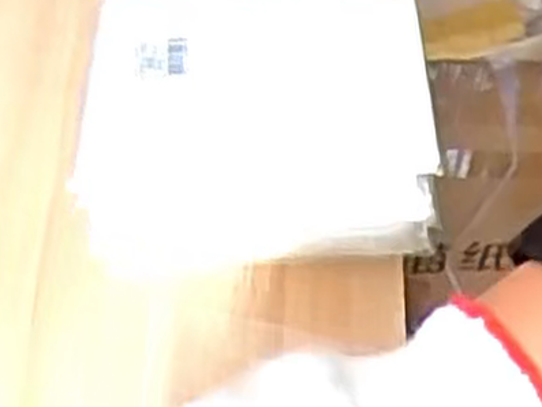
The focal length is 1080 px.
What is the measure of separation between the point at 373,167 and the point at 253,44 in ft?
0.239

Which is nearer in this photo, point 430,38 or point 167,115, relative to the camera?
point 167,115

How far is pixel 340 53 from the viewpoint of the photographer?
46.2 centimetres

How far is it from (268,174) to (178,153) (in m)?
0.039

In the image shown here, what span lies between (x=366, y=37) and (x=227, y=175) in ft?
0.277

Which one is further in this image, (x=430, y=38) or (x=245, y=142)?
(x=430, y=38)

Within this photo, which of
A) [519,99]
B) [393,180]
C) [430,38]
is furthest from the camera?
[430,38]

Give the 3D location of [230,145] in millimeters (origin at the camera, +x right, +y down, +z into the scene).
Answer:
(-17, -24, 458)

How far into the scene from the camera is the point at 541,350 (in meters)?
0.320

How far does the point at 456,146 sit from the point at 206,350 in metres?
0.759

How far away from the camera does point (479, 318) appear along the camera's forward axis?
1.093ft

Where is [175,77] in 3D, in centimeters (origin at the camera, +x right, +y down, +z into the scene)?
(-4.0, -5.3, 45.8)

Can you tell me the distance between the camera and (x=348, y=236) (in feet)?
1.525

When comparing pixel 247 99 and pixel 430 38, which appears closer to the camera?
pixel 247 99

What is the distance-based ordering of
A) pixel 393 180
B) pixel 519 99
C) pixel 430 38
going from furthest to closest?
1. pixel 430 38
2. pixel 519 99
3. pixel 393 180

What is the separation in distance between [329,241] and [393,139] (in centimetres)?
5.3

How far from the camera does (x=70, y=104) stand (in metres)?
0.557

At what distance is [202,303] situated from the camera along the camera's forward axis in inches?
18.56

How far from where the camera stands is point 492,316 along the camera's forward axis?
33.2 cm

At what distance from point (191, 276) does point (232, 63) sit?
9.4 cm

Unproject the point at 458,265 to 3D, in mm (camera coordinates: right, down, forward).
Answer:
(231, 77, 1327)

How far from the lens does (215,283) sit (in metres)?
0.478

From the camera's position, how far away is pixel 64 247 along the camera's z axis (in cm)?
48.1
